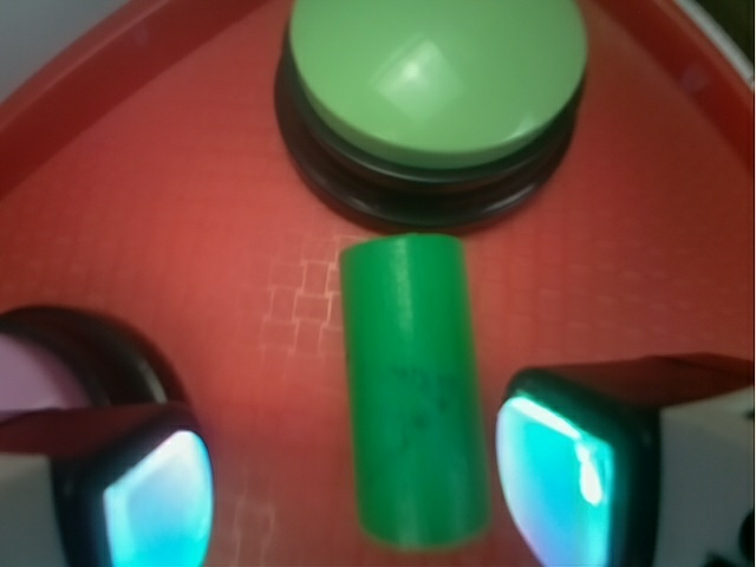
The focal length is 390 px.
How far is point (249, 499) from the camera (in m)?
0.10
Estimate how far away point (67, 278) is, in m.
0.12
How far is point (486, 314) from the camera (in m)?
0.11
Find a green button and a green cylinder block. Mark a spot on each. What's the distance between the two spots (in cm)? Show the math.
Green button: at (438, 72), depth ≈ 8.5 cm
Green cylinder block: at (416, 389), depth ≈ 7.8 cm
Offset in the image plane ≈ 6.9 cm
Depth offset = 8.5 - 7.8 = 0.7 cm
Total distance = √(offset in the image plane² + depth offset²) = √(6.9² + 0.7²) = 6.9 cm
